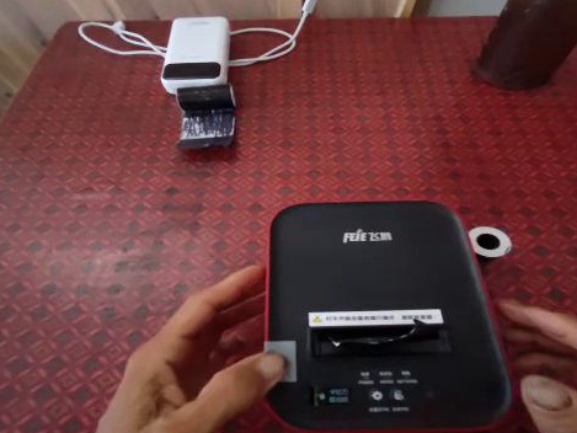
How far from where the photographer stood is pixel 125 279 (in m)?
0.338

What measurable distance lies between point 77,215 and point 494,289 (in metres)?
0.380

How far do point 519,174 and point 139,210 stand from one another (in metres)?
0.369

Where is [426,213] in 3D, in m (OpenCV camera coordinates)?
(0.088, -0.003, 0.249)

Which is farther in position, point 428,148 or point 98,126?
point 98,126

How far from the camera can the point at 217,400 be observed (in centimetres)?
17.2

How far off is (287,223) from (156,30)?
487 mm

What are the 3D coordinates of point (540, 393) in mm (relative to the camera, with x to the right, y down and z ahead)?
(105, 98, 164)

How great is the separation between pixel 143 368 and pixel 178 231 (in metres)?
0.187

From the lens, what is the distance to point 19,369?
0.997 feet

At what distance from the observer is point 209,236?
0.355 meters

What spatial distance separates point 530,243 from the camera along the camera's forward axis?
0.339 metres

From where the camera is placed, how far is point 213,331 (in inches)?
10.05

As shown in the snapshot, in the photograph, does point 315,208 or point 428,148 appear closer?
point 315,208

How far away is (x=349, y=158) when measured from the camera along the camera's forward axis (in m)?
0.395

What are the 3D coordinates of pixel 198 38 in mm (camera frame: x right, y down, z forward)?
(-105, -276, 461)

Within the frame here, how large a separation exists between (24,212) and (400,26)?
529 mm

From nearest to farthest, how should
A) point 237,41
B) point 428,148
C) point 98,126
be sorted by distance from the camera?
point 428,148, point 98,126, point 237,41

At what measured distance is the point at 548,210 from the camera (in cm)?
35.6

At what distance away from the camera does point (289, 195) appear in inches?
14.71

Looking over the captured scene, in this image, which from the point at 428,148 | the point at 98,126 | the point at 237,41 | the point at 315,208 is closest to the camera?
the point at 315,208

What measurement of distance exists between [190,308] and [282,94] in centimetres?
34.6
